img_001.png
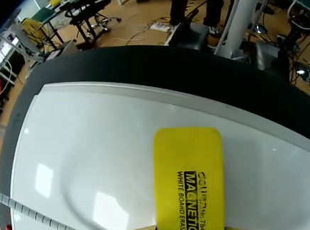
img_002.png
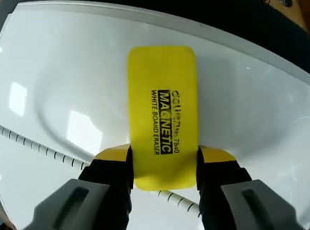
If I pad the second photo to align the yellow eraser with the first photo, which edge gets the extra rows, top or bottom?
top

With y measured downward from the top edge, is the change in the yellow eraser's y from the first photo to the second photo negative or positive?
negative

